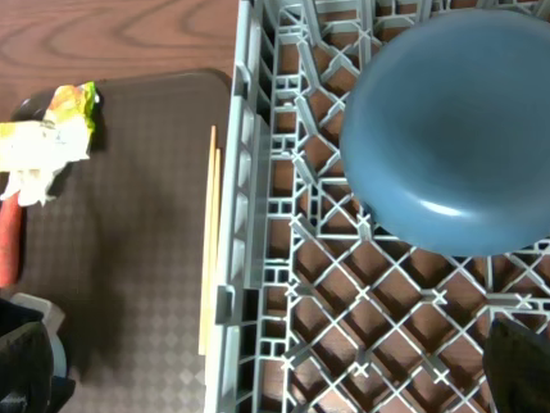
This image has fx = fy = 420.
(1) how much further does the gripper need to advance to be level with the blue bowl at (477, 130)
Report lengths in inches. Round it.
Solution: 8 in
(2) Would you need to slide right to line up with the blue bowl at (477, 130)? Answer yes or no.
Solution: Yes
